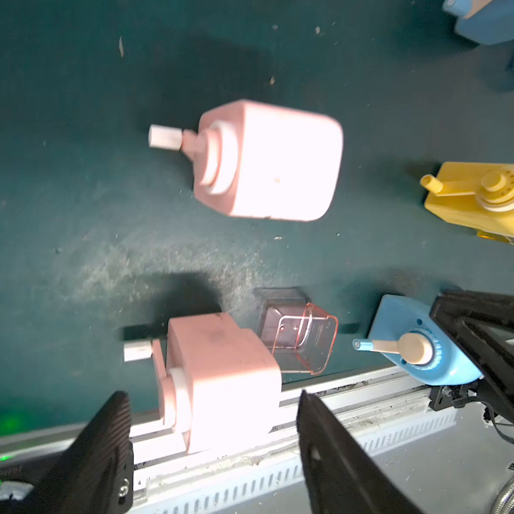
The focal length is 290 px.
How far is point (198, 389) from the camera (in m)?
0.170
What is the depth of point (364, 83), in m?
0.237
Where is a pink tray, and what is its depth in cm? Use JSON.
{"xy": [296, 337], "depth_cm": 28.5}
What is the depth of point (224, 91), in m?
0.199
